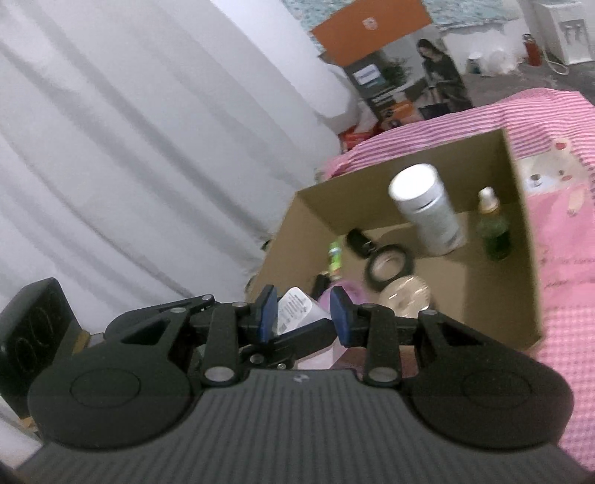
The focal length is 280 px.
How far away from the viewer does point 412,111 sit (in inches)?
41.92

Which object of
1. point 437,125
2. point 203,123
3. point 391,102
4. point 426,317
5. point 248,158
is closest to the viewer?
point 426,317

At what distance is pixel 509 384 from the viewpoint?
43 millimetres

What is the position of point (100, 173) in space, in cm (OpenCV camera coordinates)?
(-81.4, -23.0, 89.8)

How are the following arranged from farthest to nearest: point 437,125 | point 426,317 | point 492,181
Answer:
point 437,125, point 492,181, point 426,317

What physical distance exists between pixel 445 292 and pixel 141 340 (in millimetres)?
303

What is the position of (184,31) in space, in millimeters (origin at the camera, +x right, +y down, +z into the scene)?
(-647, -1093, 1144)

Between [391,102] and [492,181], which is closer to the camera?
[492,181]

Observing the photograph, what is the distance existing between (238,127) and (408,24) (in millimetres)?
952

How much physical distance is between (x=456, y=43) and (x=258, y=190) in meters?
1.47

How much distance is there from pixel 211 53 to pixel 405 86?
103.0 cm

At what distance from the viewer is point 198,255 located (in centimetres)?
119.0

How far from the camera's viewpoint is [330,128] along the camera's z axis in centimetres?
149.4

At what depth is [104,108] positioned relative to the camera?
35.03 inches

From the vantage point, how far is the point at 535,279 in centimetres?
13.0

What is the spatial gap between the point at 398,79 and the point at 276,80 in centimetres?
65.1

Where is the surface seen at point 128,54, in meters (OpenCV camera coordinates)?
(-0.825, -0.839, 0.937)

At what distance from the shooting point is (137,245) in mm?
991

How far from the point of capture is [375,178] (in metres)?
0.35

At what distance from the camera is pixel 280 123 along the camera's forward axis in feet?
5.05

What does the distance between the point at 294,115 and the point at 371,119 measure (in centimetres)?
42.6

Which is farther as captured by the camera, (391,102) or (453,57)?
(453,57)
